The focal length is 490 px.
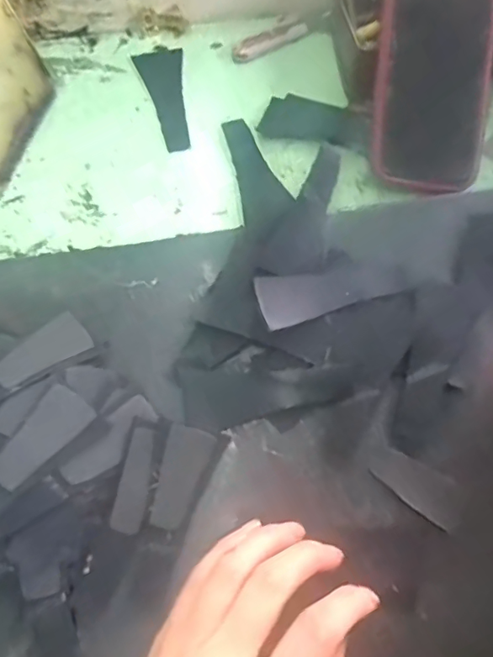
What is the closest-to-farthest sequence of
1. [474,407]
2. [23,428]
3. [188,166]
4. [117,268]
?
[23,428]
[474,407]
[117,268]
[188,166]

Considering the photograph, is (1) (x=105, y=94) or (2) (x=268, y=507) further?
(1) (x=105, y=94)

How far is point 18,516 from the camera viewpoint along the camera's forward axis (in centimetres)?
25.1

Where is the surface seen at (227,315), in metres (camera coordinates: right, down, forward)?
(-0.012, -0.008, 0.305)

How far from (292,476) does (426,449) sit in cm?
7.9

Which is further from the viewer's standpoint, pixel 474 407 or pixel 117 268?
pixel 117 268

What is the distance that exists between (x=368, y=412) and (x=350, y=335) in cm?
4.7

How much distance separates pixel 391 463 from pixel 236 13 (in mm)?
391

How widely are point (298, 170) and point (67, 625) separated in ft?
1.081

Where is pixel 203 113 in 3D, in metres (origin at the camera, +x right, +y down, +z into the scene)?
(-0.035, -0.174, 0.394)

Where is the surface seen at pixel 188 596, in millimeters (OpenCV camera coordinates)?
(-27, 124, 226)

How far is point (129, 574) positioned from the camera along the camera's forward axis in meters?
0.267

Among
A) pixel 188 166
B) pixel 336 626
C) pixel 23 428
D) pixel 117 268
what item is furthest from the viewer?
pixel 188 166

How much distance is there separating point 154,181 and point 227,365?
6.64 inches

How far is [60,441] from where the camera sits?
10.28 inches

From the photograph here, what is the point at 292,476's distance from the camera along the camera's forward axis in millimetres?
283

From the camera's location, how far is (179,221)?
363mm

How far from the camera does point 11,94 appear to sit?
36.7cm

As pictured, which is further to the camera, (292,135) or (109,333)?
(292,135)

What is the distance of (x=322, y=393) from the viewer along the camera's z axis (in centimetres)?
29.1

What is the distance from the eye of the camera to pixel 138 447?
27.3cm

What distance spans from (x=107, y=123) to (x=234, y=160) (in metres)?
0.109

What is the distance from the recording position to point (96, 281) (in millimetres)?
322
